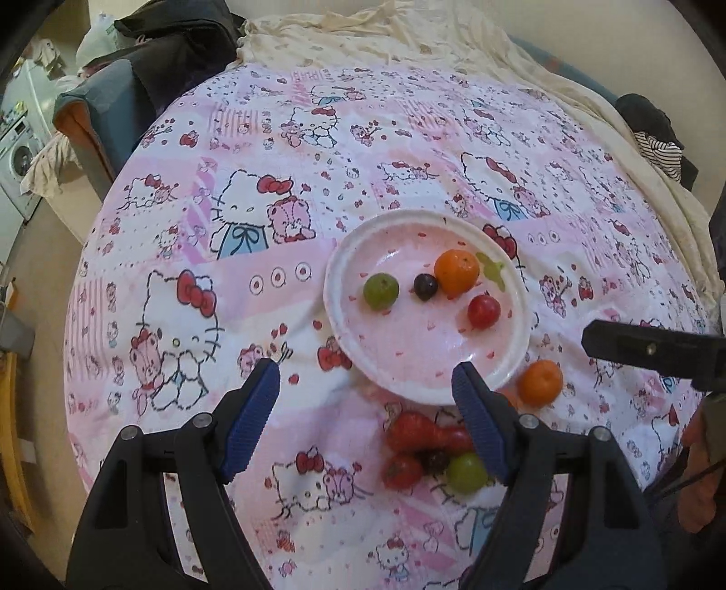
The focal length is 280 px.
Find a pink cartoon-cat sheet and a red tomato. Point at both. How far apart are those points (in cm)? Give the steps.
Pink cartoon-cat sheet: pixel (215, 234), depth ~ 24.8 cm
Red tomato: pixel (485, 310), depth ~ 23.9 cm
Difference across the image ~ 27.0 cm
Depth difference = 24.8 - 23.9 = 0.9 cm
Straight-line distance = sqrt(difference across the image**2 + depth difference**2) = sqrt(27.0**2 + 0.9**2) = 27.0 cm
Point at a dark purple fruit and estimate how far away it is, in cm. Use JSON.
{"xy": [424, 283], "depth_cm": 25.7}
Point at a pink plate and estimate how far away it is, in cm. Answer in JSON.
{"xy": [409, 347], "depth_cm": 23.9}
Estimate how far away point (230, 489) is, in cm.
15.0
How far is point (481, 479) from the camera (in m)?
0.16
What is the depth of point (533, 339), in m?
0.24
